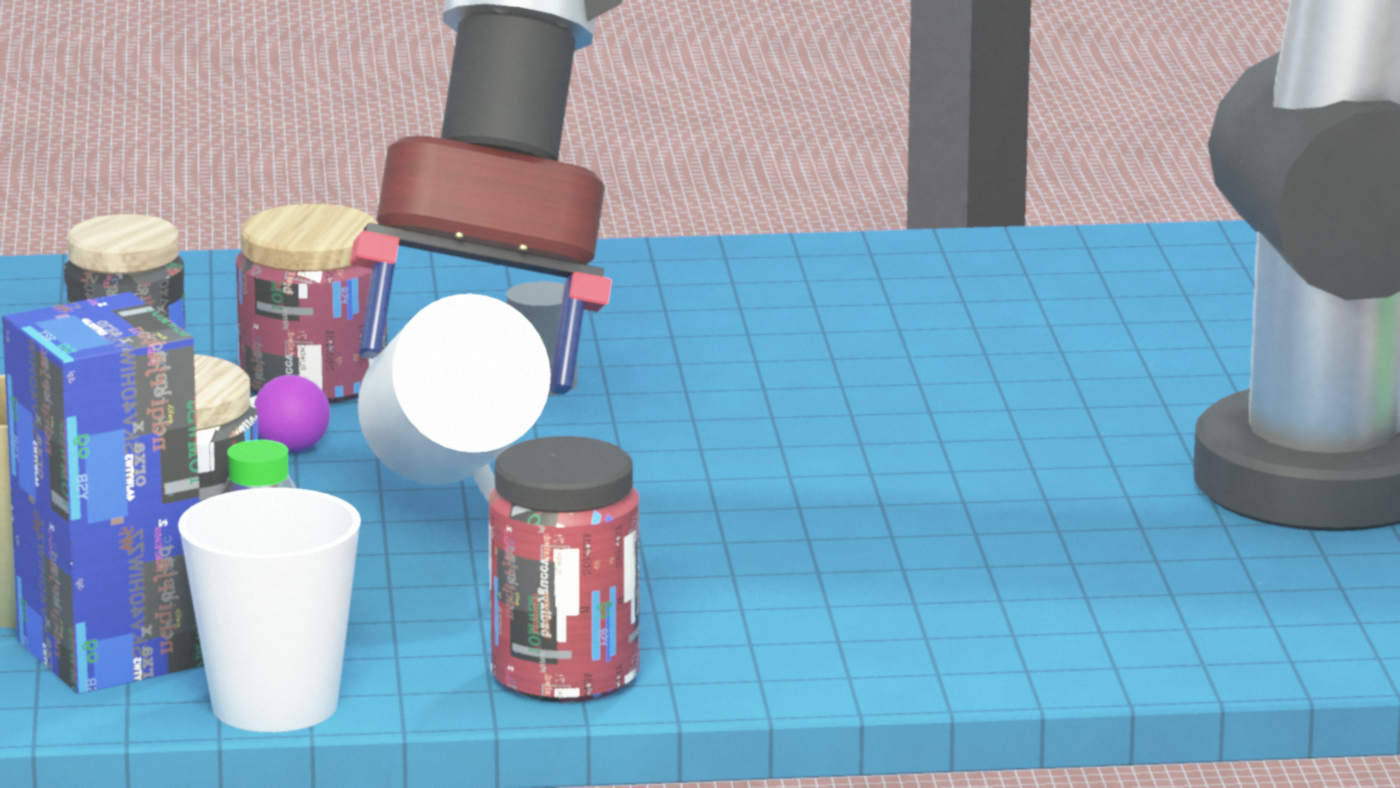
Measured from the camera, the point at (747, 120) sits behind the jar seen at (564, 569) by 2.85 meters.
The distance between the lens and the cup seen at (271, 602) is 2.47 meters.
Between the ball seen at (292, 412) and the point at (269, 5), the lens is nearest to the ball seen at (292, 412).
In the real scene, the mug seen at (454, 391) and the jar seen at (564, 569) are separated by 0.15 meters, point to point.
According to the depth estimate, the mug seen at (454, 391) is 2.61 meters from the camera.
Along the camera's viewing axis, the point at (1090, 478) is 2.81 meters out.
